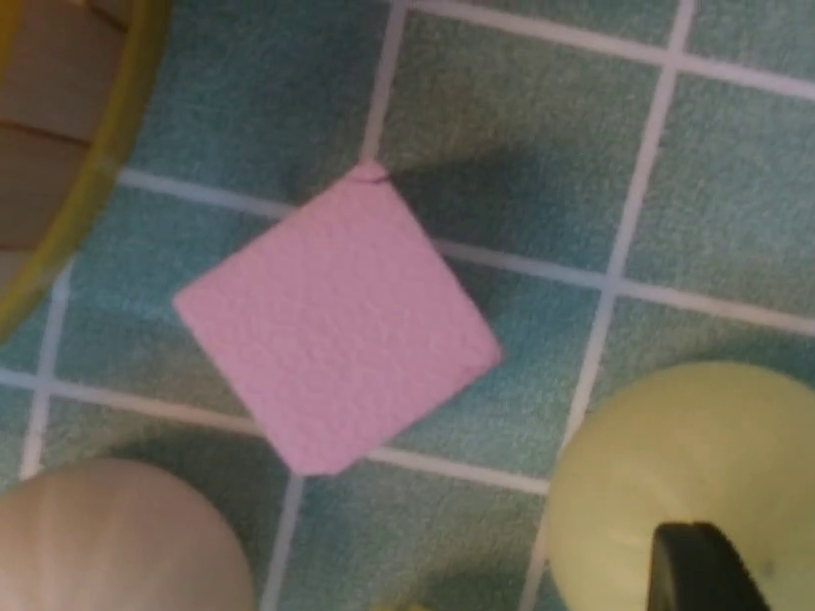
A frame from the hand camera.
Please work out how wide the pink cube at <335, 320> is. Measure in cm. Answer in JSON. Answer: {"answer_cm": 4}
